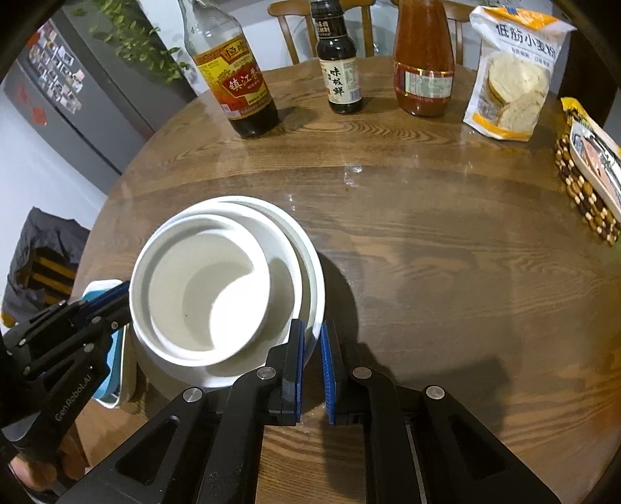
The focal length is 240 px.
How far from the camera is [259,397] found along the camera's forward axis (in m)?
0.067

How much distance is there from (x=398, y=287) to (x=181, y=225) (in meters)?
0.156

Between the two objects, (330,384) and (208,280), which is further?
(208,280)

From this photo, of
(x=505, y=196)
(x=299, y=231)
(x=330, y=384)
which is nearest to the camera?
(x=330, y=384)

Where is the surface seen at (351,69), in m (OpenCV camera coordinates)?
(0.048, -0.217, 0.196)

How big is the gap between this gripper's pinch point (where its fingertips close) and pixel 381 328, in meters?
0.060

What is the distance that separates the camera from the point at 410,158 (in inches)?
8.23

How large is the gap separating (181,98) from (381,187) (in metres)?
1.353

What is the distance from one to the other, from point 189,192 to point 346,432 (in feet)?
0.995

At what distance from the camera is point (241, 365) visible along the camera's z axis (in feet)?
0.390

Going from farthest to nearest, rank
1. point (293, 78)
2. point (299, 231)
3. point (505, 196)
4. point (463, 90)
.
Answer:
point (293, 78), point (463, 90), point (505, 196), point (299, 231)

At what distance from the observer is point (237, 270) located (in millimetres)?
151

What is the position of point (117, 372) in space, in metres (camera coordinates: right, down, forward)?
(-0.186, 0.104, 0.159)

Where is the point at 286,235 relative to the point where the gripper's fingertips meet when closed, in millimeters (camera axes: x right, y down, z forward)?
(-14, -54, 8)

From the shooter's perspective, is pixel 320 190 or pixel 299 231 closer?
pixel 299 231

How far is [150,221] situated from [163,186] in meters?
0.062

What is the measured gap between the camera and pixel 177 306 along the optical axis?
0.143 meters

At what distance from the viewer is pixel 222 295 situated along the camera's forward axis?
0.152 metres

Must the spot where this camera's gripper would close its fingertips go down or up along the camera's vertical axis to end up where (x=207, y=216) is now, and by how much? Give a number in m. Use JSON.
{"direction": "up", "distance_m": 0.066}

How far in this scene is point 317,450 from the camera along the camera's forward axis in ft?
0.443

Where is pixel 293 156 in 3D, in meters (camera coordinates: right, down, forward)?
(-0.016, -0.121, 0.244)

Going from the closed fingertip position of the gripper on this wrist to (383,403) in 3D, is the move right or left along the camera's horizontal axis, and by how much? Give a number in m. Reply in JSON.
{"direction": "right", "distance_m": 0.022}

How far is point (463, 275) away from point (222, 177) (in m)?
0.269

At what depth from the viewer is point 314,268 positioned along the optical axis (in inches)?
5.12

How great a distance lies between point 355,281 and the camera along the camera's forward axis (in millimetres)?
177

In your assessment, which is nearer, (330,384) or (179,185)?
(330,384)

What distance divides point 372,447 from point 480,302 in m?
0.154
